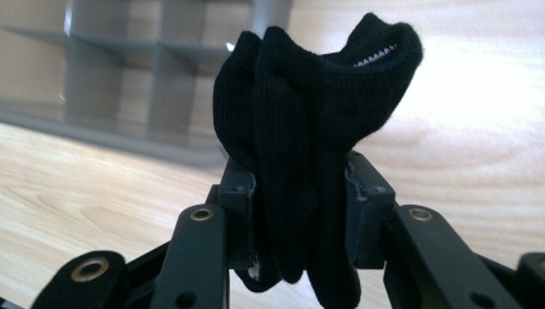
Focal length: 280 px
distance from the tray at (129, 83) to pixel (94, 236)? Use centimetres. Answer in JSON.
Answer:
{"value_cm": 15}
Find the sock. Give the pixel, then the depth in centimetres. Answer in JSON.
Answer:
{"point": [309, 97], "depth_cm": 8}
